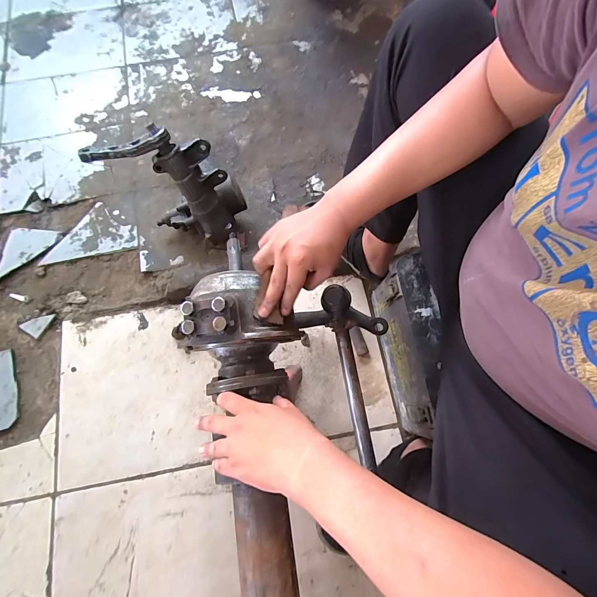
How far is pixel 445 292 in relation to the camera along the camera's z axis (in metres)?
0.528

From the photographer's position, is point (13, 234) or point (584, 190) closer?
point (584, 190)

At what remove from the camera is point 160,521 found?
2.239 ft

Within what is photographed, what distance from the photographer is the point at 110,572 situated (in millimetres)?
657

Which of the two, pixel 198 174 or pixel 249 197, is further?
pixel 249 197

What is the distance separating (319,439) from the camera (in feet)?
1.058

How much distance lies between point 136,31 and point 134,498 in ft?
4.674

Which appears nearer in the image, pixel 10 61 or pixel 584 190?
pixel 584 190

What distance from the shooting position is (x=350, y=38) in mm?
1102

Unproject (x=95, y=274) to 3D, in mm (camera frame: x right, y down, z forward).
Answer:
(-548, -65, 841)

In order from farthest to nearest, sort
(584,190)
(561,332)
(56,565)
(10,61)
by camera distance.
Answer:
(10,61), (56,565), (561,332), (584,190)

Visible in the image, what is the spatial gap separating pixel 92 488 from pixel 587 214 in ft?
3.100

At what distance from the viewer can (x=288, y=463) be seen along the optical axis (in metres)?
0.305

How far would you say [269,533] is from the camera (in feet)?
1.319

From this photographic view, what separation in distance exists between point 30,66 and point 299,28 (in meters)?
0.898

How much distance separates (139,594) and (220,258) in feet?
2.469

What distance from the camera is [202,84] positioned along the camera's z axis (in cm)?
101.9

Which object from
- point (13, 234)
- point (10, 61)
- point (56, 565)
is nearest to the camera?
point (56, 565)

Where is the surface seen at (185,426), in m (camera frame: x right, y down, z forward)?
(-0.269, 0.304, 0.743)

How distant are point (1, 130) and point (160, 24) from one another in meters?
0.628

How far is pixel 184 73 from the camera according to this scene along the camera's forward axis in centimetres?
103.7

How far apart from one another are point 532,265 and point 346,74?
1047 mm

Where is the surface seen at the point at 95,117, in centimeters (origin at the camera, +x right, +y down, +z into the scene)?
(-63.3, -56.5, 97.2)
